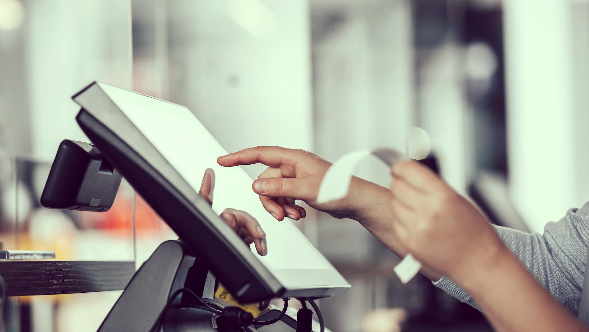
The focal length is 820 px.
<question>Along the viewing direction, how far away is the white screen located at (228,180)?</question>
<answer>about 965 mm</answer>
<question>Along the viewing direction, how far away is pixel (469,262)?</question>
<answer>about 727 mm</answer>
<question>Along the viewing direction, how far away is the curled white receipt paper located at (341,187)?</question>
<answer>about 744 mm</answer>
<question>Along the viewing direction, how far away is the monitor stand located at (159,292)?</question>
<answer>about 817 mm</answer>
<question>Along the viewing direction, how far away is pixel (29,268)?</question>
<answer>about 919 mm</answer>
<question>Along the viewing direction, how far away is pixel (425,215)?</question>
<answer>about 715 mm</answer>
